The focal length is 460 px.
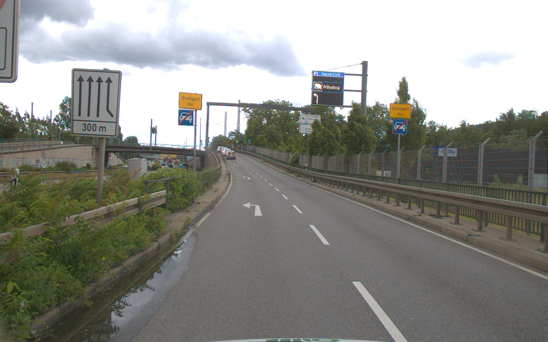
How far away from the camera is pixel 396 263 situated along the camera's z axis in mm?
7747

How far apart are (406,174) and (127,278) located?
57.8 ft

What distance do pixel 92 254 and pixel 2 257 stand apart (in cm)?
136

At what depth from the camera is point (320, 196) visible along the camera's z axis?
76.9 feet

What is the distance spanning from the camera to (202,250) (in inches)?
339

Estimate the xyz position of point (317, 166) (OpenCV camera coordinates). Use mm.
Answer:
(3655, -165, 42864)

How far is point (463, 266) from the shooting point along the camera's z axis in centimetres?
761

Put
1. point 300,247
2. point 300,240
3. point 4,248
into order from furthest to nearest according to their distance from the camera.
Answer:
point 300,240
point 300,247
point 4,248

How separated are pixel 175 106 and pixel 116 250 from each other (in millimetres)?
11826

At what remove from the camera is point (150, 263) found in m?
8.04

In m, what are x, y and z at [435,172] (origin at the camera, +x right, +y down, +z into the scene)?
(5.63, 0.14, 16.47)

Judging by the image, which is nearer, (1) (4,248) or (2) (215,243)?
(1) (4,248)

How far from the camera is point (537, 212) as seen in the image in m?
8.76

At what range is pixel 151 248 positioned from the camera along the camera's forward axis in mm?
7697

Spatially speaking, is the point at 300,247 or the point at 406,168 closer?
the point at 300,247

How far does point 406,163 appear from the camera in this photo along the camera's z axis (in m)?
22.2

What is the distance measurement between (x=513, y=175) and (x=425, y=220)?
8.76 feet

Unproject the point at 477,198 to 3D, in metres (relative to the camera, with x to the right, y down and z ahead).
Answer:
(4.79, 0.70, 11.08)

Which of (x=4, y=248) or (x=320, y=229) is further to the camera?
(x=320, y=229)

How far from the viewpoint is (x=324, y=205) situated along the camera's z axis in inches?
729

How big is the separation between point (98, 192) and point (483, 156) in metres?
11.6

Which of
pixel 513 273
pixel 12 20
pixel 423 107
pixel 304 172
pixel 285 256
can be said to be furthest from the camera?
pixel 304 172

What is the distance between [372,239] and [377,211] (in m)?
6.64
